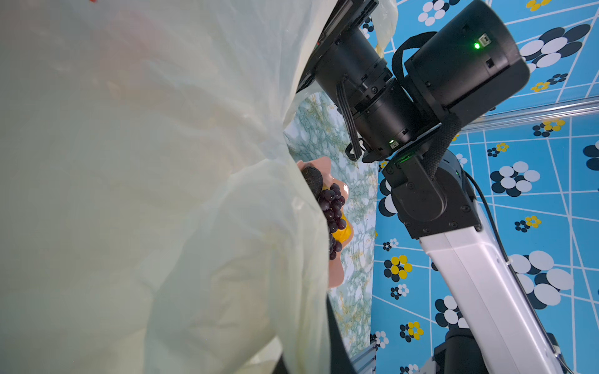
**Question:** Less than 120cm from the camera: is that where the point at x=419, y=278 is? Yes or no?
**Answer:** yes

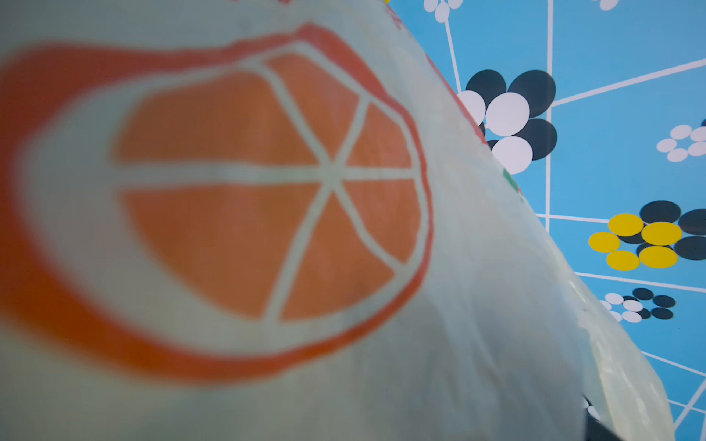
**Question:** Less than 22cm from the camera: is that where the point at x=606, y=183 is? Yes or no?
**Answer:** no

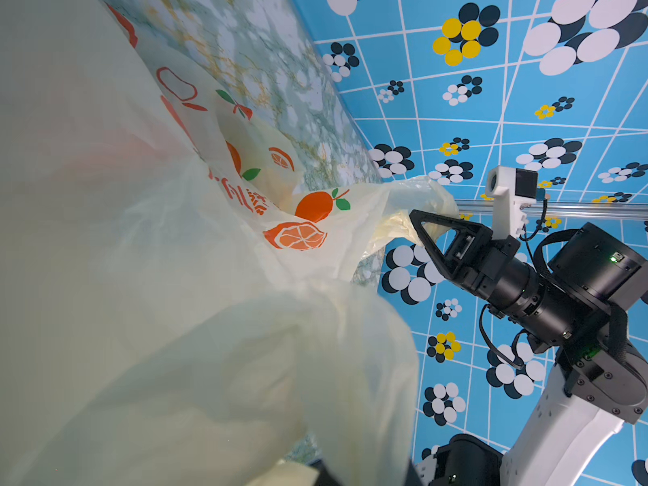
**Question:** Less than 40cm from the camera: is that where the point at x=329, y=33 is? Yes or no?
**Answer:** no

